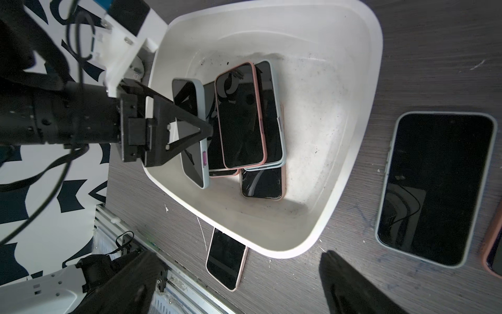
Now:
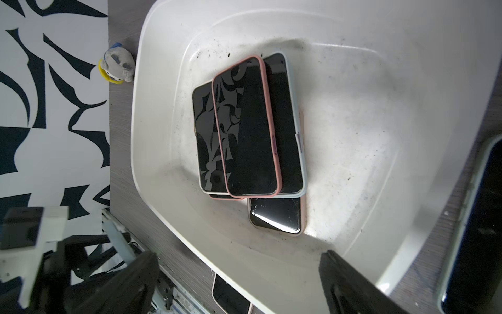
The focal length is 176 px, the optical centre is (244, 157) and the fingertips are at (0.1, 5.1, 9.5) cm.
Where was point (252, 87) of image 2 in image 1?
[245, 86]
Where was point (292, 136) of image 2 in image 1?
[274, 119]
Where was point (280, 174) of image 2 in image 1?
[266, 148]
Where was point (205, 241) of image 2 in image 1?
[206, 206]
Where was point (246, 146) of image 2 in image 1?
[240, 128]
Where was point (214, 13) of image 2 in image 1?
[218, 30]
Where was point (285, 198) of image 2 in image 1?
[269, 169]
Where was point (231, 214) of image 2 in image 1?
[225, 191]
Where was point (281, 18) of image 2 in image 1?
[268, 37]
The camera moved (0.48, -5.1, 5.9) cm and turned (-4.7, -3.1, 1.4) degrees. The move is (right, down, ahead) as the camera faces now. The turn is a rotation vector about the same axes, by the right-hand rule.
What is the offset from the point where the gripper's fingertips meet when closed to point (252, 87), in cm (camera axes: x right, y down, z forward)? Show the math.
Match in image 1: (245, 86)
Lens distortion: small, but non-square pixels can throw off triangulation
Depth ~ 19.3 cm
Right of the camera ~ 0.9 cm
Down from the camera ~ -7.2 cm
Offset = (right, down, depth) - fingertips = (0.9, -7.2, 19.3) - (0.1, 5.1, 9.5) = (0.8, -12.3, 9.8) cm
If I closed now, would that point be between the fingertips? no
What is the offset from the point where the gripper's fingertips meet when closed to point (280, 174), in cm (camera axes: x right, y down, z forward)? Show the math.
Match in image 1: (266, 148)
Lens distortion: small
With the camera's turn undone = (266, 148) rotated by (4.7, 3.1, -1.4) degrees = (276, 133)
Disparity in y = 133 - 174 = -41 px
Pixels from centre = 133 - 157 = -24 px
Depth = (focal length * move down - pixels from centre * move ahead) / disparity = (176 * (-5.1) - (-24) * 5.9) / (-41) = (-897.6 - (-141.6)) / (-41) = -756 / (-41) = 18.4 cm
Right of the camera ~ 3.7 cm
Down from the camera ~ 1.6 cm
Offset = (right, down, depth) - fingertips = (3.7, 1.6, 18.4) - (0.1, 5.1, 9.5) = (3.6, -3.5, 8.9) cm
If I closed now, would that point be between the fingertips? no
